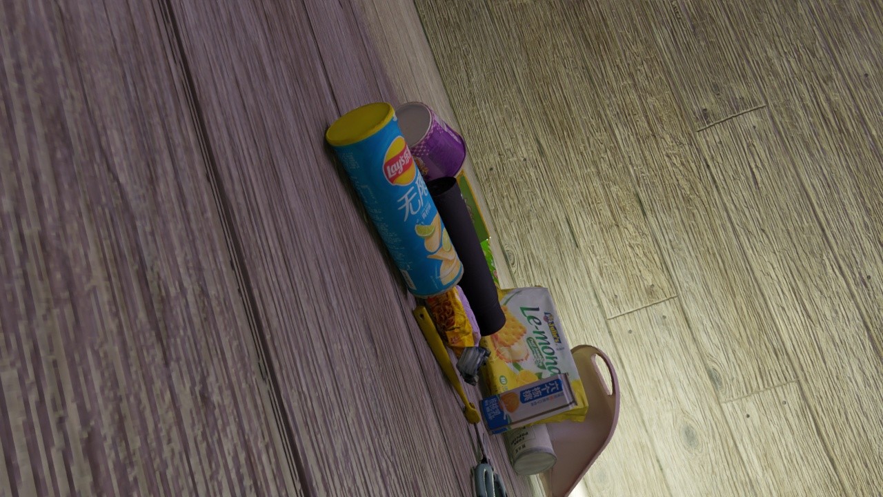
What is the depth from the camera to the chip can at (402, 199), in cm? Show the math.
Edges: (353, 109), (444, 292)
True span parallel to the image plane ≈ 21.6 cm
Apparent span = √((444 - 353)² + (292 - 109)²) = 204 px
Focal length ≈ 630 px
Distance from the camera = focal length × true span / apparent span = 630 × 21.6 / 204 = 66.7 cm
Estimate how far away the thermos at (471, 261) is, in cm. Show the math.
Edges: (441, 177), (493, 333)
True span parallel to the image plane ≈ 24.4 cm
Apparent span = √((493 - 441)² + (333 - 177)²) = 164 px
Distance from the camera = focal length × true span / apparent span = 630 × 24.4 / 164 = 93.7 cm
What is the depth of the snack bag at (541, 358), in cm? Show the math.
Edges: (535, 286), (535, 423)
True span parallel to the image plane ≈ 22.6 cm
Apparent span = 423 - 286 = 137 px
Distance from the camera = focal length × true span / apparent span = 630 × 22.6 / 137 = 103.9 cm
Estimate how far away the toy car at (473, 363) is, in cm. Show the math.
Edges: (481, 346), (466, 382)
True span parallel to the image plane ≈ 4.8 cm
Apparent span = √((481 - 466)² + (382 - 346)²) = 39 px
Distance from the camera = focal length × true span / apparent span = 630 × 4.8 / 39 = 77.5 cm
